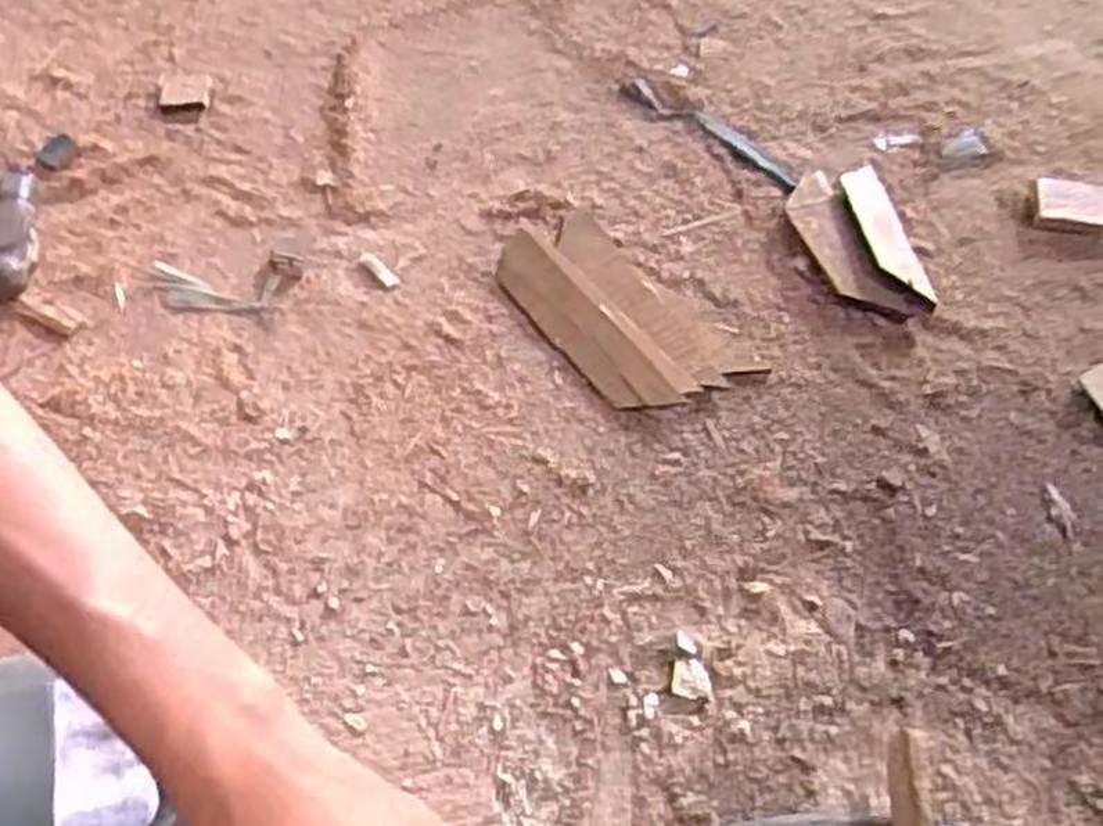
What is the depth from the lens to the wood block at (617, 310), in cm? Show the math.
Edge pixels: (511, 235), (700, 393)
Actual span across the view ≈ 15.8 cm
Apparent span = √((700 - 511)² + (393 - 235)²) = 246 px
Focal length ≈ 1000 px
Distance = focal length × actual span / apparent span = 1000 × 15.8 / 246 = 64.2 cm
